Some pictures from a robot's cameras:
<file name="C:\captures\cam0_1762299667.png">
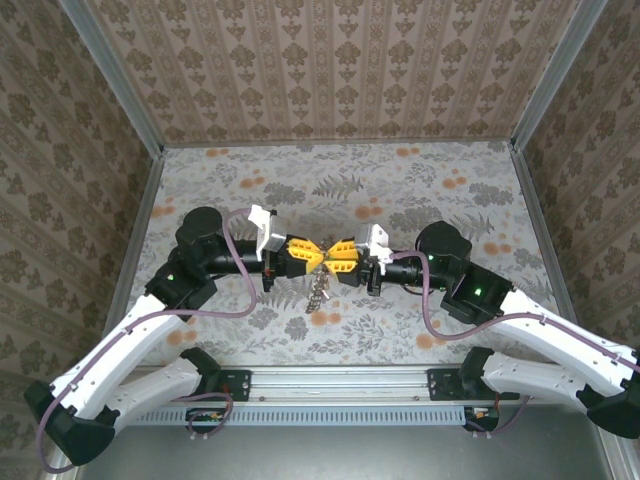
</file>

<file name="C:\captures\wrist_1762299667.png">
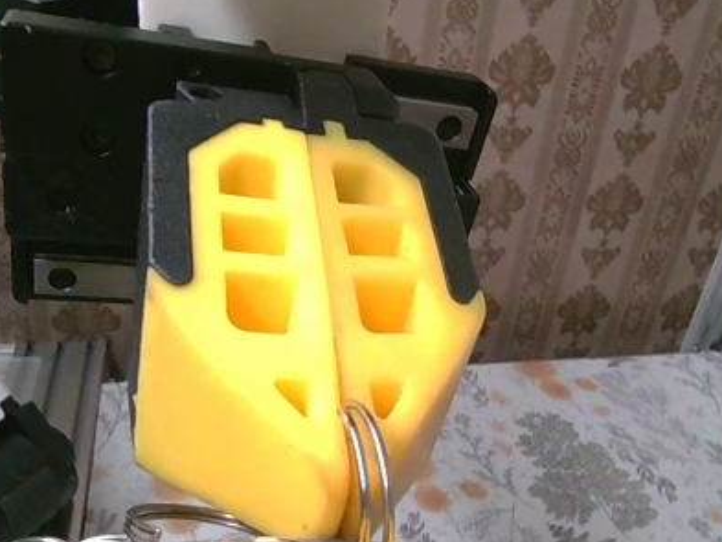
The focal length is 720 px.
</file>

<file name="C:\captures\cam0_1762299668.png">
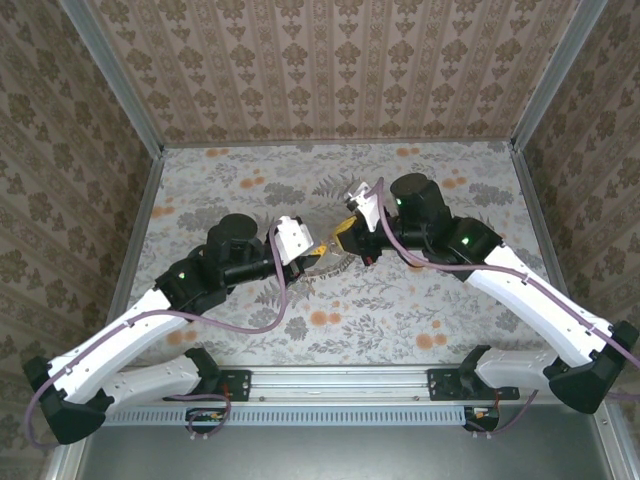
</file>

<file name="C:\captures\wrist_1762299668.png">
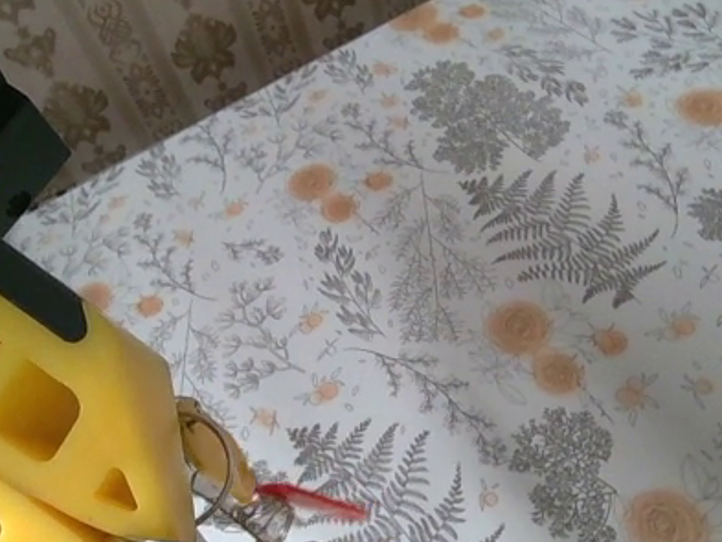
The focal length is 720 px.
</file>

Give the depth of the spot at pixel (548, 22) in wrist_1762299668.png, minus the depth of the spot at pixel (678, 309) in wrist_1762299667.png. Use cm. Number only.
-24.8
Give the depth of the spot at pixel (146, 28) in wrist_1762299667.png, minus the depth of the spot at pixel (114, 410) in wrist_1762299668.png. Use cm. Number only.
3.9
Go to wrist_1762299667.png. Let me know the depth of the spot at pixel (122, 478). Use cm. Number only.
56.9
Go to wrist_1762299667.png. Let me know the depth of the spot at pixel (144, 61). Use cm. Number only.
13.0
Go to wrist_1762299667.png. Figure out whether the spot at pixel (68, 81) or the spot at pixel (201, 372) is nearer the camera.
spot at pixel (201, 372)
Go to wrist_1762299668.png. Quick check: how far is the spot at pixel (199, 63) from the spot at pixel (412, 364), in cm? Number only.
41.4
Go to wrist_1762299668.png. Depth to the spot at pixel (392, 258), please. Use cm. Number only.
52.6
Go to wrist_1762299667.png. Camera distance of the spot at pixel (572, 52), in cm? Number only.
71.4
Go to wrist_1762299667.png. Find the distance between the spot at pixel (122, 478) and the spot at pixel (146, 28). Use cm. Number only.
50.7
